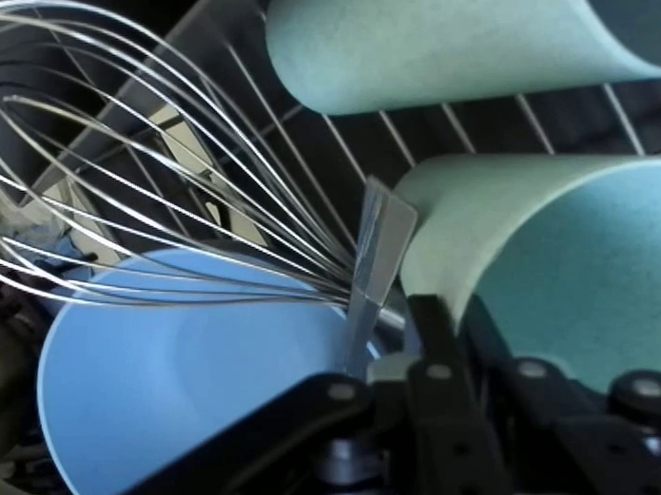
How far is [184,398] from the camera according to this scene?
0.374 m

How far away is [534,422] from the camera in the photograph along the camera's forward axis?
0.363ft

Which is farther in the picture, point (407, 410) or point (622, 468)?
point (407, 410)

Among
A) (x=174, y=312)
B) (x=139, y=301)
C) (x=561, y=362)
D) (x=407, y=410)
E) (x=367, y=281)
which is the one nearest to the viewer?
(x=407, y=410)

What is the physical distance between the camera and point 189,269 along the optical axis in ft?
0.948

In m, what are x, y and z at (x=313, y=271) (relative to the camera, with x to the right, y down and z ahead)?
(-0.007, 0.010, 0.283)

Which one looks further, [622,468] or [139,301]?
[139,301]

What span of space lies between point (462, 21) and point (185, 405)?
0.878 ft

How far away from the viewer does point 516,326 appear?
0.795ft

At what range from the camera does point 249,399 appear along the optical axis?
37.1 centimetres

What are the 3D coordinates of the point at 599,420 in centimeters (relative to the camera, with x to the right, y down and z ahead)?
(4.0, 2.6, 10.5)

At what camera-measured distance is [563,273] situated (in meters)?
0.233

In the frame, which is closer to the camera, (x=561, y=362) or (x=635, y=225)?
(x=635, y=225)

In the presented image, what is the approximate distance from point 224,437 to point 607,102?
0.203m

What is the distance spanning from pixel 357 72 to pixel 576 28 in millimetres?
82

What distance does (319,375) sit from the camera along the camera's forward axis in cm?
12.2

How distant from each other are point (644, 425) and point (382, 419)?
4.3cm

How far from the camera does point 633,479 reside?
0.299 ft

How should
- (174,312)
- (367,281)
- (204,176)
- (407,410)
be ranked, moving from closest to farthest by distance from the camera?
(407,410)
(367,281)
(174,312)
(204,176)

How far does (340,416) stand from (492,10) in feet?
0.350

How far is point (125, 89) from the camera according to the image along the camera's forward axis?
22.9cm

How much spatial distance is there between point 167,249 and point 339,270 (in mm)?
71

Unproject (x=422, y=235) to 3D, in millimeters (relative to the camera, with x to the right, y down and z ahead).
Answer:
(26, -4, 201)
